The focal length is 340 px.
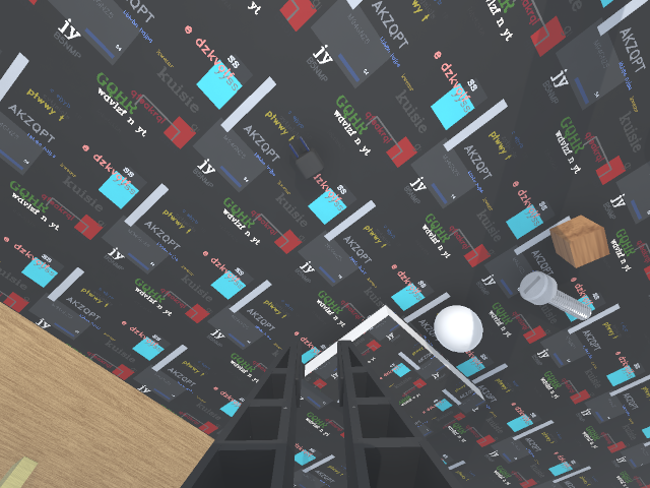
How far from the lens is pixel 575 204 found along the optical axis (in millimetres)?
389

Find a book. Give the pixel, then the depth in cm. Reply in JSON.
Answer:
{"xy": [402, 371], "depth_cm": 46.7}

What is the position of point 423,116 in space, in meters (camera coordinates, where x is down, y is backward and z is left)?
(-0.128, -0.345, -0.098)

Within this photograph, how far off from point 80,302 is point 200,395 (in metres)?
0.214

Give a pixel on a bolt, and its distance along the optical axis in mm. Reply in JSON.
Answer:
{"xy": [546, 292], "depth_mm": 397}

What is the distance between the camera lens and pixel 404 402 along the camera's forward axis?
1.621 ft

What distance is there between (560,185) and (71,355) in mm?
2138

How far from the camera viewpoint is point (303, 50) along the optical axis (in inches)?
12.54

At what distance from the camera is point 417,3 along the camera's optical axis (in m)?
0.303

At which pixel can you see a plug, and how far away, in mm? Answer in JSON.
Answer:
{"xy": [308, 162], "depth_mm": 340}

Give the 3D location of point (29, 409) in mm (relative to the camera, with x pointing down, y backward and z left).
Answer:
(913, -1906, 1631)

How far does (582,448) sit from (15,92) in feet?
3.030

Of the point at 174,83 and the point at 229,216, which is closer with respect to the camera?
the point at 174,83

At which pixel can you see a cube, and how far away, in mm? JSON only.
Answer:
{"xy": [580, 241], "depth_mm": 369}

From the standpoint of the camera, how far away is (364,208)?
38.9 cm

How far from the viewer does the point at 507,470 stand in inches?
24.12

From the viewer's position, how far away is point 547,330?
47.1cm

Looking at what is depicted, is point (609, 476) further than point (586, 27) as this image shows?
Yes

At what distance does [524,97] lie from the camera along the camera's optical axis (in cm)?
33.8

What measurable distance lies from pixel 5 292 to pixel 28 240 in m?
0.092

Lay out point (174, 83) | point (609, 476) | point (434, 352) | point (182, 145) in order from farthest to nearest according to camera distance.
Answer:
point (609, 476)
point (434, 352)
point (182, 145)
point (174, 83)

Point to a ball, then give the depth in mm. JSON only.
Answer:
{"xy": [458, 328], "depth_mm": 405}
